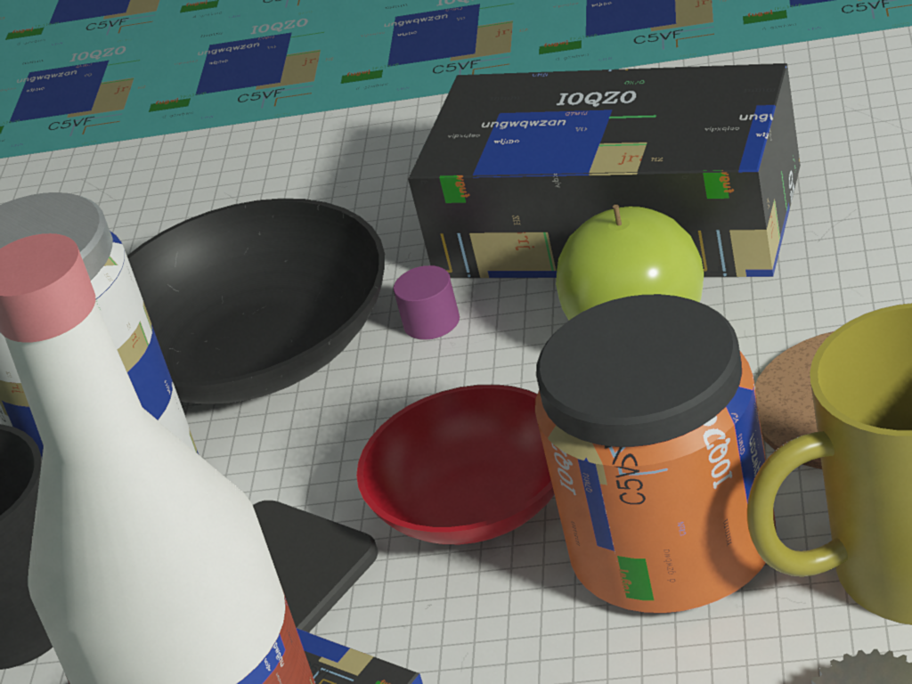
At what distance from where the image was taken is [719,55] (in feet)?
4.012

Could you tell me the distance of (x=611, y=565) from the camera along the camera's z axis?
2.874 feet

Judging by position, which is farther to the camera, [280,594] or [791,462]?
[791,462]

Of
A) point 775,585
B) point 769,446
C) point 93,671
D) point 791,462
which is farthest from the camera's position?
point 769,446

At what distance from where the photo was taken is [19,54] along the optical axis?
118.34 inches

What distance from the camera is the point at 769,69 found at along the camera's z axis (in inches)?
42.59

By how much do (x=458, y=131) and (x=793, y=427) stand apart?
24.7 cm

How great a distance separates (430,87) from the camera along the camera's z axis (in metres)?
2.710

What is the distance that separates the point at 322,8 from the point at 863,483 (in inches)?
86.36

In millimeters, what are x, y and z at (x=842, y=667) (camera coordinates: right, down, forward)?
(147, 124, 827)

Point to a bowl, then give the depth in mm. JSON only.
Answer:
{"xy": [257, 294], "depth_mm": 1123}

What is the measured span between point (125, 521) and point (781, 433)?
1.257 feet

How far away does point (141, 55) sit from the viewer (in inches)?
115.41

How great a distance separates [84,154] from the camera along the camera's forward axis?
1280mm

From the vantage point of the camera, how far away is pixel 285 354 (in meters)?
1.078

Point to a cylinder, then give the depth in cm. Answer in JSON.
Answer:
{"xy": [427, 302], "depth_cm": 105.6}

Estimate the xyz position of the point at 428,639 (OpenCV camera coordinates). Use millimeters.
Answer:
(-11, 124, 907)

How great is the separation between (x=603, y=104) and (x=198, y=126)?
1720 mm
